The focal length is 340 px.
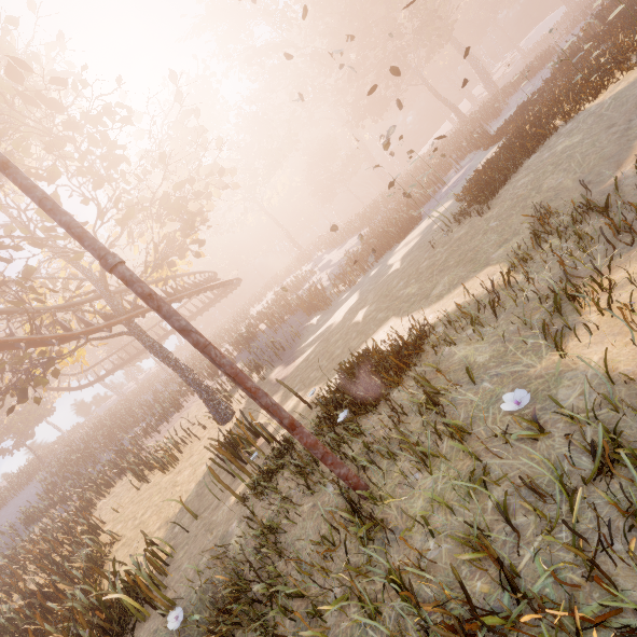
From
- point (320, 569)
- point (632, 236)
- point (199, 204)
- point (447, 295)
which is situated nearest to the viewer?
point (320, 569)

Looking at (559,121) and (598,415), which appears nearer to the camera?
(598,415)

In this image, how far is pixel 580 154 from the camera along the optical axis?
7338mm

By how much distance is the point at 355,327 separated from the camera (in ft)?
37.7

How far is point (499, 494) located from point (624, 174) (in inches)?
239

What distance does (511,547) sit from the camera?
7.85ft

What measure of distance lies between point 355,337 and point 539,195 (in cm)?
575

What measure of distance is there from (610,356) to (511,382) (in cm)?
88

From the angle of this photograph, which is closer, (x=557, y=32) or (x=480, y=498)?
(x=480, y=498)

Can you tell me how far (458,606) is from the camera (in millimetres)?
2373

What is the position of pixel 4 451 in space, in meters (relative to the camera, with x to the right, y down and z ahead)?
(-40.15, 16.94, 43.99)

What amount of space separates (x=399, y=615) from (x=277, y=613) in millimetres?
1993

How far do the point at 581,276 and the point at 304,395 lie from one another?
759 cm

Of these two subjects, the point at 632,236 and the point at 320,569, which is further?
the point at 632,236

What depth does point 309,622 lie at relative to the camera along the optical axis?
3093 mm

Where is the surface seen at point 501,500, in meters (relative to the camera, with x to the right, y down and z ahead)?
(1.42, 1.41, 2.70)

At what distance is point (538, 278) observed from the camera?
5.10 m

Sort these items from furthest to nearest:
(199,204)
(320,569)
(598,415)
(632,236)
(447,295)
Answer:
(199,204)
(447,295)
(632,236)
(320,569)
(598,415)

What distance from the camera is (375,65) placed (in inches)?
1626

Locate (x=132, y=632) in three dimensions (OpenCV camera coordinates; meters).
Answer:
(-3.64, 6.11, 6.75)

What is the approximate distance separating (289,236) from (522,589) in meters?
48.4

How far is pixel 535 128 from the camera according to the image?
11641mm

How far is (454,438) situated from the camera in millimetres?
3282
